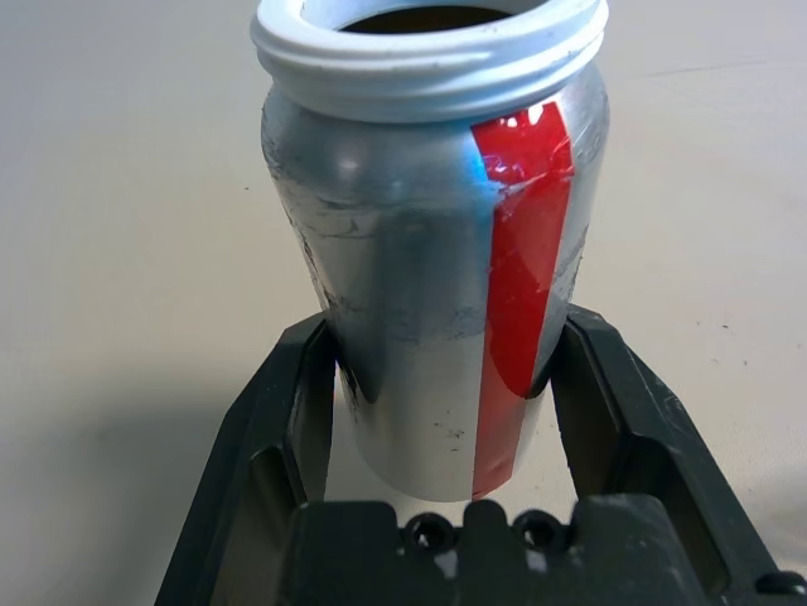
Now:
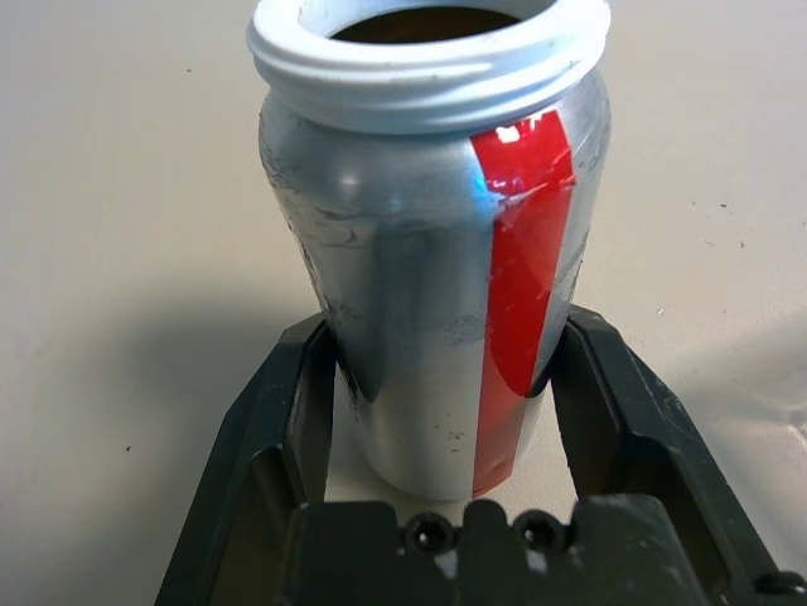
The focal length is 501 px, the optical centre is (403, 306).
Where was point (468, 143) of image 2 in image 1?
moved
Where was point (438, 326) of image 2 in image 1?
moved
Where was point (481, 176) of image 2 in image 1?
moved
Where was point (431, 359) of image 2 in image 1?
moved
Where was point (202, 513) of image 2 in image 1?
on the gripper
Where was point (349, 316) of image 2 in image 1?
on the gripper
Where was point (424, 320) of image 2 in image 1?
moved
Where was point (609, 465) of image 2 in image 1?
on the gripper
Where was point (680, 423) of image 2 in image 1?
on the gripper
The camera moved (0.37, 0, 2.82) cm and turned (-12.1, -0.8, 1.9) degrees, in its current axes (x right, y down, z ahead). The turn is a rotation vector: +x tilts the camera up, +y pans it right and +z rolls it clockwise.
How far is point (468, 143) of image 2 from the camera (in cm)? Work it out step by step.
In image 1: it moved, so can't triangulate
Estimated depth ≈ 6.1 cm
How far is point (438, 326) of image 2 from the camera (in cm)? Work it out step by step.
In image 1: it moved, so can't triangulate
Estimated depth ≈ 8.0 cm
